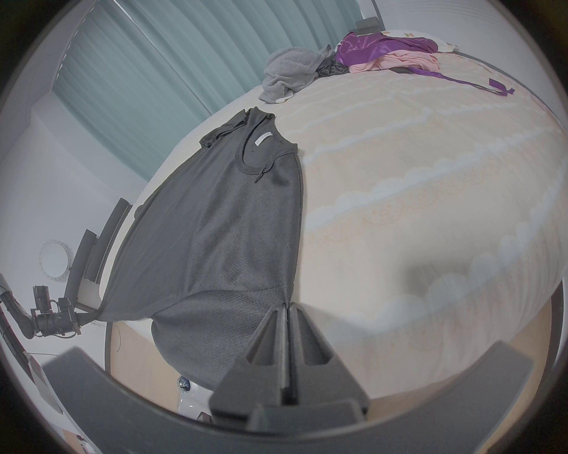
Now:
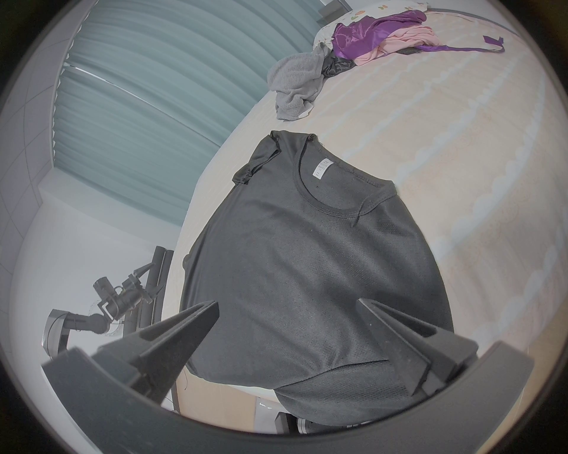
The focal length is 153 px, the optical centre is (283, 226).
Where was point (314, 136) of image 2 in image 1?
[273, 115]
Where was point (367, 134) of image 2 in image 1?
[312, 119]
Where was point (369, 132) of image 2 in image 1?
[315, 117]
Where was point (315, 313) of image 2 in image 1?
[198, 249]
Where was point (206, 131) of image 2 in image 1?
[204, 98]
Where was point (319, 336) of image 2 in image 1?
[193, 270]
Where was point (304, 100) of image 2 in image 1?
[287, 89]
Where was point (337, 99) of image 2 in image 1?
[312, 93]
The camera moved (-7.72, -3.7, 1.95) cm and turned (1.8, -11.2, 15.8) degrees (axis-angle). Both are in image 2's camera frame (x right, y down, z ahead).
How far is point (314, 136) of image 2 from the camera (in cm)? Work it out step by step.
Same point in image 1: (273, 115)
Lens distortion: too large to triangulate
Estimated depth ≈ 24.6 cm
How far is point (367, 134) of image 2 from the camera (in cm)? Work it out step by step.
Same point in image 1: (312, 119)
Lens distortion: too large to triangulate
Estimated depth ≈ 17.1 cm
